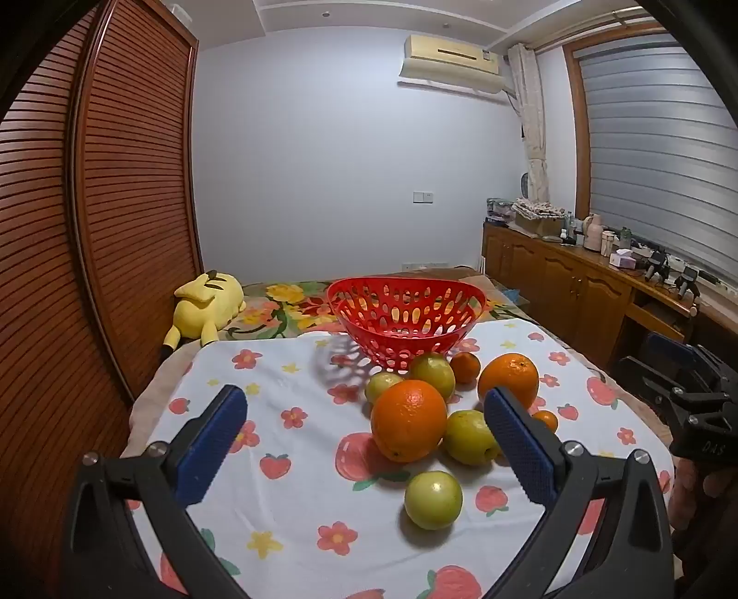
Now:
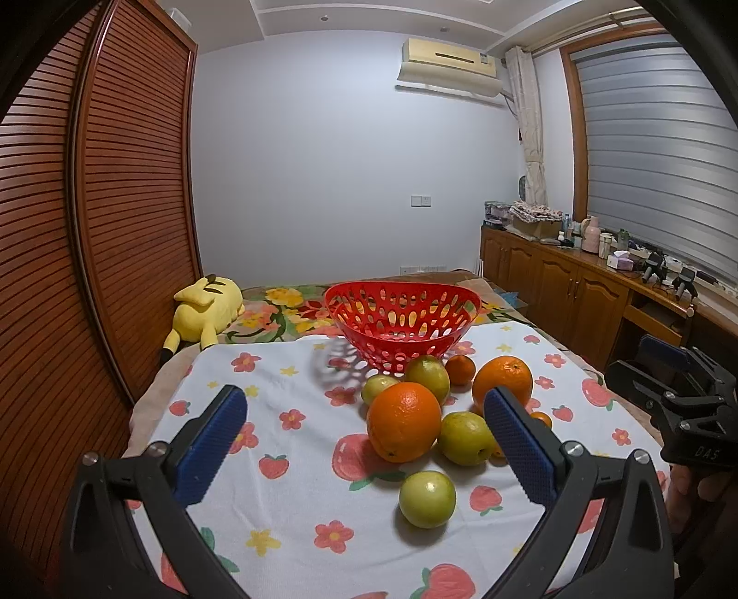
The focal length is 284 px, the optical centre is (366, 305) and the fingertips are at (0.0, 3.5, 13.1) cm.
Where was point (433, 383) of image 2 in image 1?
[438, 381]
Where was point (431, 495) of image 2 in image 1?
[437, 495]
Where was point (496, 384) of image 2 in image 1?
[499, 383]
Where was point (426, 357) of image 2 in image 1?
[431, 354]
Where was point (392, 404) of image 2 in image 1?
[397, 402]
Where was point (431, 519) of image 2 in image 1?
[436, 520]
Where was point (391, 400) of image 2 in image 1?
[396, 398]
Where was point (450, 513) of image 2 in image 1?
[456, 514]
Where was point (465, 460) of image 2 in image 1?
[471, 460]
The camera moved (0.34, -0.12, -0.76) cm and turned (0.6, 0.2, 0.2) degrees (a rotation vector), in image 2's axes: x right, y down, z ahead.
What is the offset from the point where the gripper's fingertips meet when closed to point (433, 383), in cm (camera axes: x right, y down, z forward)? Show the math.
In image 1: (438, 381)
Lens distortion: small
With the camera's turn undone = (438, 381) rotated by (-0.6, -0.2, -0.2) degrees = (437, 384)
Shift in x = 437 - 433 = 4 px, too small to triangulate
Depth ≈ 32.4 cm
Right of the camera ≈ 8.0 cm
Down from the camera ≈ 9.3 cm
From the fingertips = (right, down, depth) - fingertips = (8.0, 9.3, 32.4) - (0.0, 3.5, 13.1) = (8.0, 5.8, 19.3) cm
Between the fingers? no
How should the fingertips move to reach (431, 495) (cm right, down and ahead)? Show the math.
In image 1: (437, 495)
Lens distortion: too large to triangulate
Depth ≈ 18.9 cm
Right of the camera ≈ 5.3 cm
Down from the camera ≈ 15.4 cm
From the fingertips = (right, down, depth) - fingertips = (5.3, 15.4, 18.9) - (0.0, 3.5, 13.1) = (5.3, 11.9, 5.8) cm
Between the fingers? no
